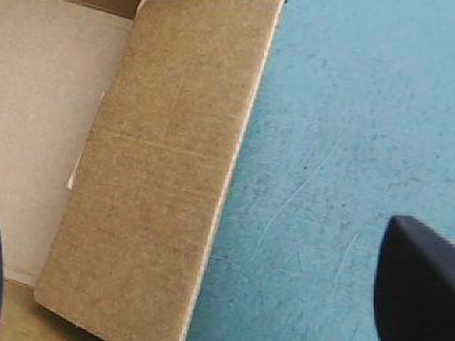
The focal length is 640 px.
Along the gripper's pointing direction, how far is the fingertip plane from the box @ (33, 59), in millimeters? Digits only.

301

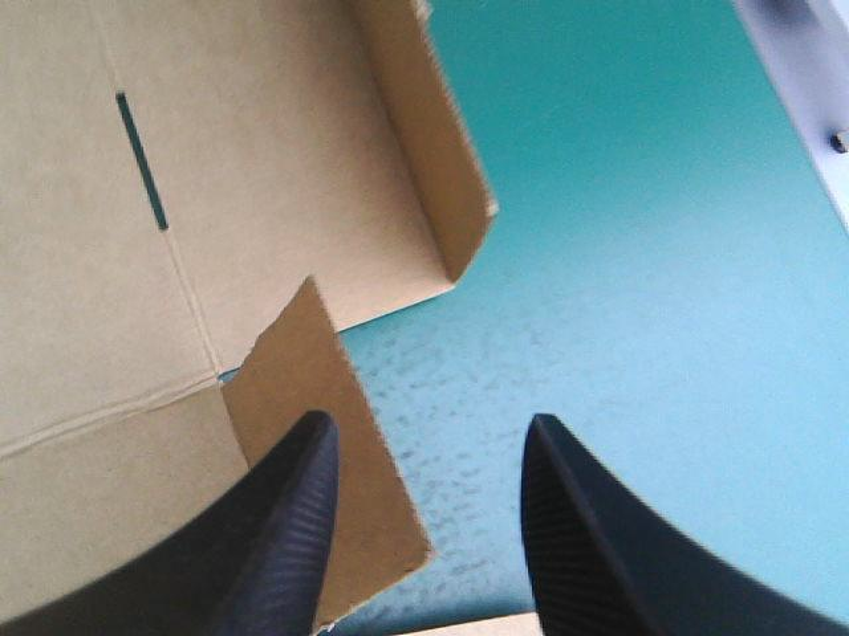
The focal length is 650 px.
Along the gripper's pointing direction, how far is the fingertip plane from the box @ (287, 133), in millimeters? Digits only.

185

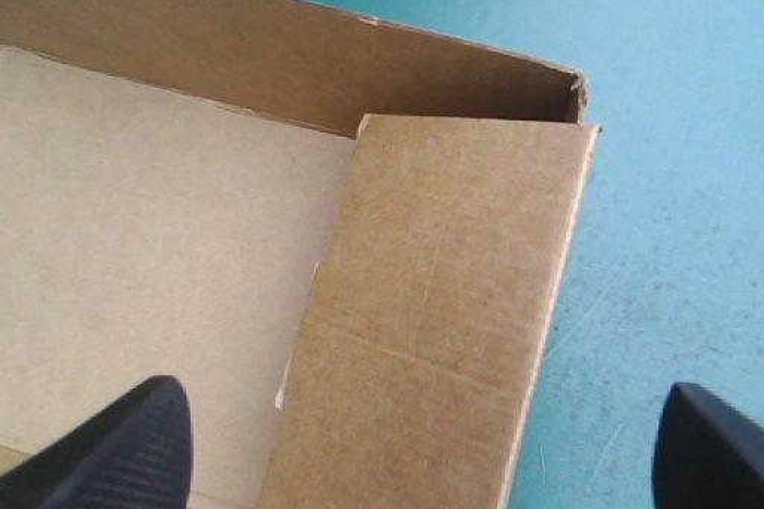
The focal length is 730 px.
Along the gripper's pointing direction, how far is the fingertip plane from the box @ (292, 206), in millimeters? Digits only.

217

